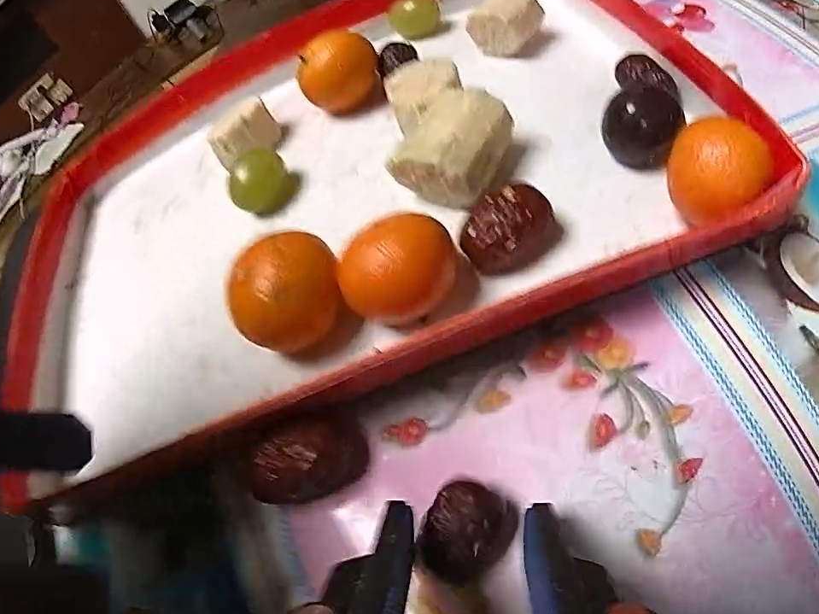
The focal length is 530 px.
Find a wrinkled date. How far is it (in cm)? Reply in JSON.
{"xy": [306, 459], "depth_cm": 13.4}
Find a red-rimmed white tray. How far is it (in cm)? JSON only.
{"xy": [125, 336], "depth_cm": 18.8}
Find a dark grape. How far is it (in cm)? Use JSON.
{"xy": [643, 120], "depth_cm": 14.7}
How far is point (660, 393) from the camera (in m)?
0.137
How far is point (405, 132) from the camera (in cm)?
18.3
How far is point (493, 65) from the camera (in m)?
0.200
